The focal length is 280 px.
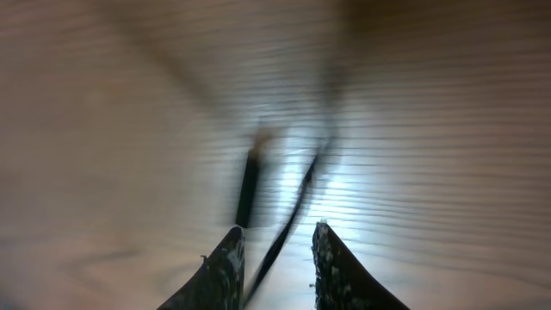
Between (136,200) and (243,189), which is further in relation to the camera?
(136,200)

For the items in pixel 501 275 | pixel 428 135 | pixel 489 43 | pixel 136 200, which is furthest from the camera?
pixel 136 200

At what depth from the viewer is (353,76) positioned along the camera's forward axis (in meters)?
0.131

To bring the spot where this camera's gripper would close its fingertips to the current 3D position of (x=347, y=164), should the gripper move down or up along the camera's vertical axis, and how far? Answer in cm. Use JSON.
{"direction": "up", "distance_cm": 2.9}

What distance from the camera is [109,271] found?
253 mm

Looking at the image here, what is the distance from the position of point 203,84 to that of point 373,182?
10.6cm

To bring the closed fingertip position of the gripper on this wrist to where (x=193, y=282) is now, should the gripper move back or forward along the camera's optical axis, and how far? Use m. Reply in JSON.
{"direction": "back", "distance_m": 0.033}

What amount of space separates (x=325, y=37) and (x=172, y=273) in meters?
0.211

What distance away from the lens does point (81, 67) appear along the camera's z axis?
166mm

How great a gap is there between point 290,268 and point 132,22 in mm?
178

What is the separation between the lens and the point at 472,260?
155 mm

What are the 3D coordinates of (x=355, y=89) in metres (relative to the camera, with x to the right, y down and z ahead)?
(0.039, -0.031, 0.133)

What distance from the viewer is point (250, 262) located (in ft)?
0.656

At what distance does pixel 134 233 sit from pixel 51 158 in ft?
0.274

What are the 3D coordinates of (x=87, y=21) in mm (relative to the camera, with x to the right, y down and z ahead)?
(-103, -73, 153)

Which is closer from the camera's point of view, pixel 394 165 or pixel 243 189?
pixel 394 165

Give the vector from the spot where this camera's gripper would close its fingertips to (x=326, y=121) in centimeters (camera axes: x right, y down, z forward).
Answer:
(2.8, -5.1, 4.8)

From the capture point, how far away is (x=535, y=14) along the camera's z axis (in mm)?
105

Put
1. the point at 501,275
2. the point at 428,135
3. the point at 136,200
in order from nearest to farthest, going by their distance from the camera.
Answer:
1. the point at 428,135
2. the point at 501,275
3. the point at 136,200

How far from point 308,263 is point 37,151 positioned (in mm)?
216

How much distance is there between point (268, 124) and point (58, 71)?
0.451 feet

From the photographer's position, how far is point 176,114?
0.164 metres

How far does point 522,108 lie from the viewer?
119 millimetres

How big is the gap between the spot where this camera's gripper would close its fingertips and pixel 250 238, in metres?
0.100

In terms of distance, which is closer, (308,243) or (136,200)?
(308,243)

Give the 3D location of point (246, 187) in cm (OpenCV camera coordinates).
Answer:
(-1.6, 2.1, 17.3)

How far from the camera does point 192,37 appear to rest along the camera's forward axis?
14.2 cm
